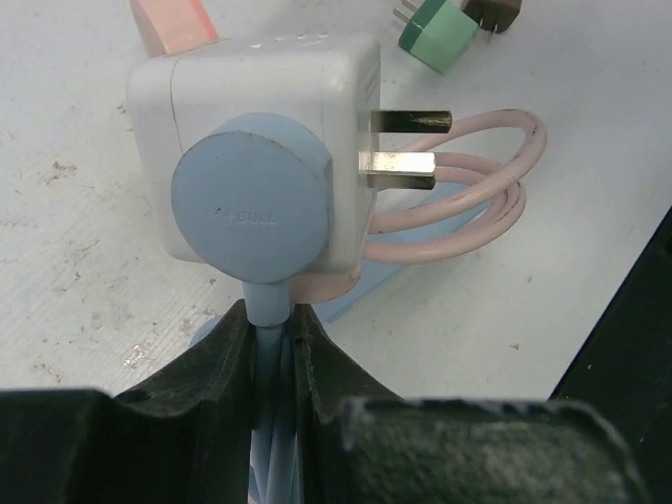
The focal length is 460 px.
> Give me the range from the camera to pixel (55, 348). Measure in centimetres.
Somewhere near 26.2 cm.
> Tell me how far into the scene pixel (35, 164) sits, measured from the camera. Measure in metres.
That's 0.287 m.
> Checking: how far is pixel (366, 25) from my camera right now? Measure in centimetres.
About 37.0 cm.
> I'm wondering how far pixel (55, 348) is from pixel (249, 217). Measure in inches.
9.4 in
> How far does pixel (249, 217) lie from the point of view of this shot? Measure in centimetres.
Close to 9.3 cm.
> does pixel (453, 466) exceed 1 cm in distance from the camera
Yes
